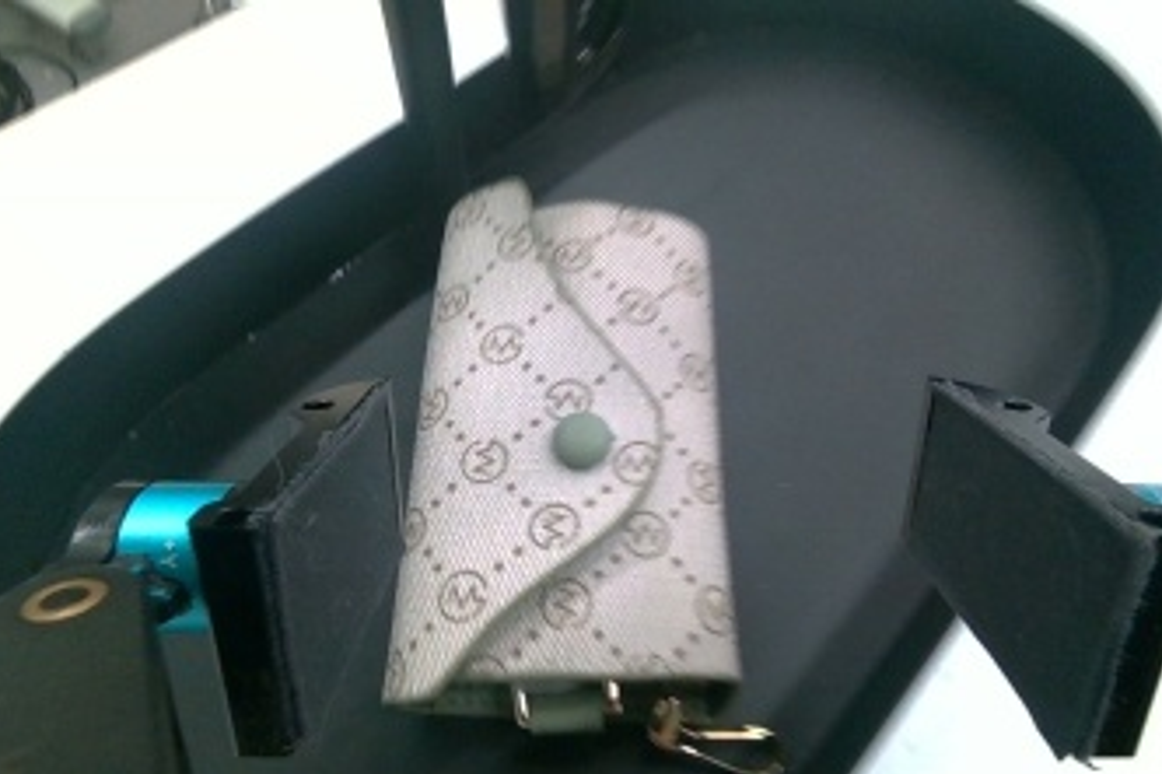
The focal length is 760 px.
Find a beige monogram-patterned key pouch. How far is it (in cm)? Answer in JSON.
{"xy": [565, 600], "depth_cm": 12.6}
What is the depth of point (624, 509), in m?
0.13
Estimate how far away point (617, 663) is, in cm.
12.3
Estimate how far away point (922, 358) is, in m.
0.18
